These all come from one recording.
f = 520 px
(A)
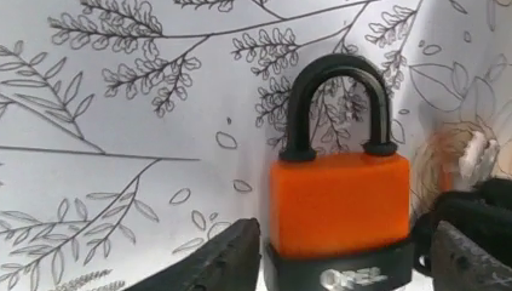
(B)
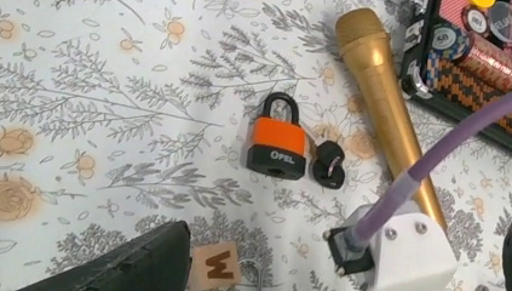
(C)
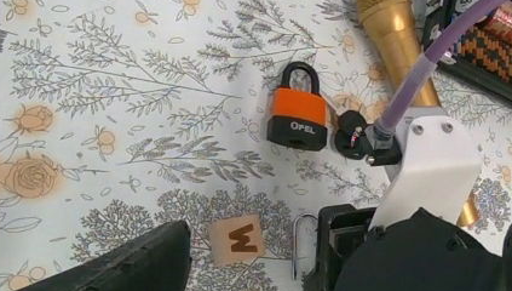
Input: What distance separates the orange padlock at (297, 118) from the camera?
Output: The image puts the orange padlock at (297, 118) at a depth of 40.4 cm.
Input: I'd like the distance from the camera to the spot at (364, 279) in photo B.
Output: Relative to the camera, the spot at (364, 279) in photo B sits at a depth of 24.0 cm.
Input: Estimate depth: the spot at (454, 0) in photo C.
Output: Seen from the camera, the spot at (454, 0) in photo C lies at a depth of 46.3 cm.
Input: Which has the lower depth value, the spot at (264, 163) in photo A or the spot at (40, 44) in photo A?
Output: Out of the spot at (264, 163) in photo A and the spot at (40, 44) in photo A, closest to the camera is the spot at (40, 44) in photo A.
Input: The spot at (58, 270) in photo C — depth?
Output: The camera sees the spot at (58, 270) in photo C at a depth of 35.5 cm.
